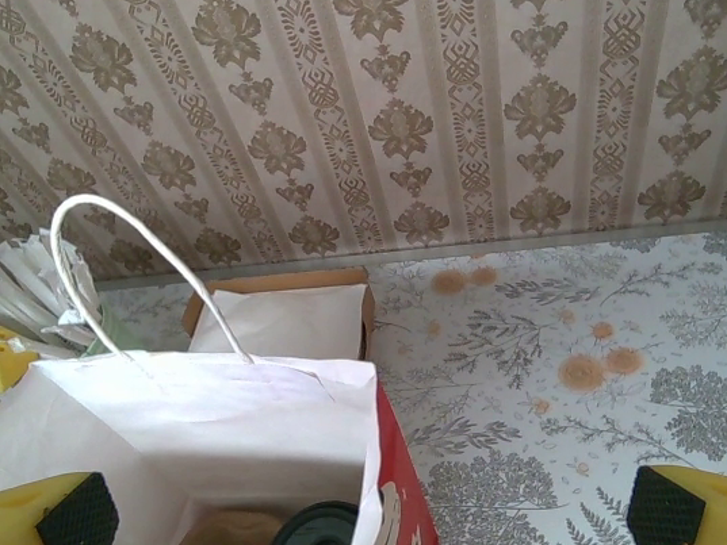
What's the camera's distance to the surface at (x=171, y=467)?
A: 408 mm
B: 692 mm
A
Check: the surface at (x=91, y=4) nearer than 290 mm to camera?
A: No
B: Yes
A
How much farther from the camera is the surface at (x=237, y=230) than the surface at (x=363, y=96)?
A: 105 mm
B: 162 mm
B
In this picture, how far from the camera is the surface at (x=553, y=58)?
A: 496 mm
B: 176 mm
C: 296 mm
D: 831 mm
A
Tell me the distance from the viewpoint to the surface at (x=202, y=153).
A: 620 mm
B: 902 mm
A
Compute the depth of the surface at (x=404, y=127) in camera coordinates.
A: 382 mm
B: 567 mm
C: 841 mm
B
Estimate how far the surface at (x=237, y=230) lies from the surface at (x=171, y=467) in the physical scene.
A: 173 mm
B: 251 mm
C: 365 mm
C
